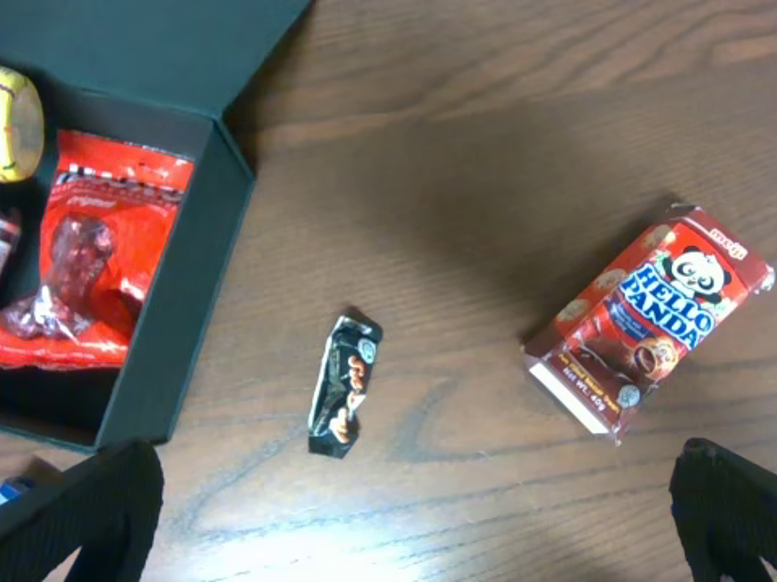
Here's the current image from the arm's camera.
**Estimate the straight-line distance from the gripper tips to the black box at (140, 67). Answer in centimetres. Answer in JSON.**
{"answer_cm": 29.4}

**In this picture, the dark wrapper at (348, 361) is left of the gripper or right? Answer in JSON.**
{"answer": "left"}

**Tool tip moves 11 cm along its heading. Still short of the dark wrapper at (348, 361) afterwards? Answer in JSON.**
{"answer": true}

